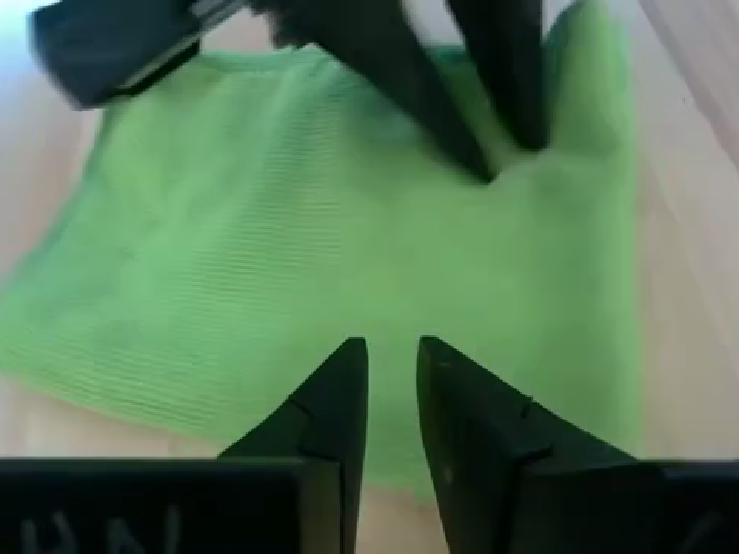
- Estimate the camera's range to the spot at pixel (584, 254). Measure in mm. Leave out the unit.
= 152
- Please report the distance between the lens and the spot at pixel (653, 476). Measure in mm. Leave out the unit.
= 38
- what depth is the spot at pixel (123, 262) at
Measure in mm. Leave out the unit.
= 186
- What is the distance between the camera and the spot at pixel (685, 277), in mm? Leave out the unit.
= 143
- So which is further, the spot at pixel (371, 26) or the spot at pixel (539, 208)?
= spot at pixel (539, 208)
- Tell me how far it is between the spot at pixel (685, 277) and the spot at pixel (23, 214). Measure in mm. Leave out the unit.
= 254
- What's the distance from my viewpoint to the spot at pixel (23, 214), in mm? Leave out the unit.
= 214
